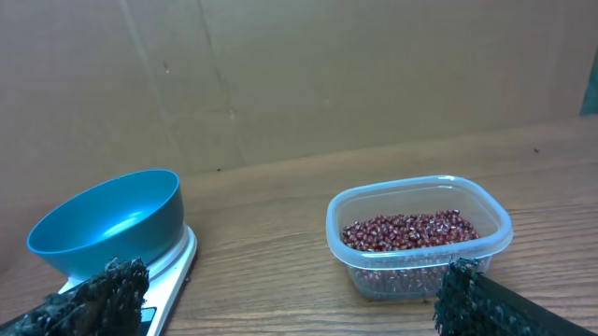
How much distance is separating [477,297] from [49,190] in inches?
35.21

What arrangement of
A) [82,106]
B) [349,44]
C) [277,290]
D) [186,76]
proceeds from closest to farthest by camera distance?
[277,290], [349,44], [186,76], [82,106]

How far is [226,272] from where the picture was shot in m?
0.371

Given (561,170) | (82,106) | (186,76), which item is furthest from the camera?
(82,106)

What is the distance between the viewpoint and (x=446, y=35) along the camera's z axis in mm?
522

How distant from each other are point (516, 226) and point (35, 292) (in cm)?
61.4

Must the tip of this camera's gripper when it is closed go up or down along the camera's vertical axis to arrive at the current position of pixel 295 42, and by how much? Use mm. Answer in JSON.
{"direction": "up", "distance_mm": 256}

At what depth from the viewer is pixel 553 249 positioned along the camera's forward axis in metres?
0.309

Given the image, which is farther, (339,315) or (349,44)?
(349,44)

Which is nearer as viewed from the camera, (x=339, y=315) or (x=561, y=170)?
(x=339, y=315)

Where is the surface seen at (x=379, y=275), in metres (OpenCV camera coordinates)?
(0.072, 0.095, 0.262)

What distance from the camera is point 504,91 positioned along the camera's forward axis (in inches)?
21.96

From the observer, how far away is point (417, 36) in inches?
20.68

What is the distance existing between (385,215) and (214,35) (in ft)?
1.408

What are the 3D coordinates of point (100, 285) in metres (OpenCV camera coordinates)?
(-0.048, 0.029, 0.074)

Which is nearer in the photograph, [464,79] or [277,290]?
[277,290]

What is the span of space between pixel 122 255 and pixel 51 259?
0.065 metres

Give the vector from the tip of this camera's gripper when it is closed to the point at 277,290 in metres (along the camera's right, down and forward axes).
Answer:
(-0.020, 0.101, 0.236)

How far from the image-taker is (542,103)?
1.852 feet

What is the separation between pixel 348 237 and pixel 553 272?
0.195 metres

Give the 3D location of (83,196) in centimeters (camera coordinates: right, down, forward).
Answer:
(-28.9, 4.1, 40.8)

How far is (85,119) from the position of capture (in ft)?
2.053

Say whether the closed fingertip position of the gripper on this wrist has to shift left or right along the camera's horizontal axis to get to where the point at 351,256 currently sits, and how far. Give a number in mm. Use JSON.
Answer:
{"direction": "right", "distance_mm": 47}

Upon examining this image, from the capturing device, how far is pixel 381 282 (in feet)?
0.879

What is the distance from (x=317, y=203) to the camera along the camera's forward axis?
46.9 centimetres

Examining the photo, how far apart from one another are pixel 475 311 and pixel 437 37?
0.554 metres

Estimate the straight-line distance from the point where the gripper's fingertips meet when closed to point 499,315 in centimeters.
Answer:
5.3
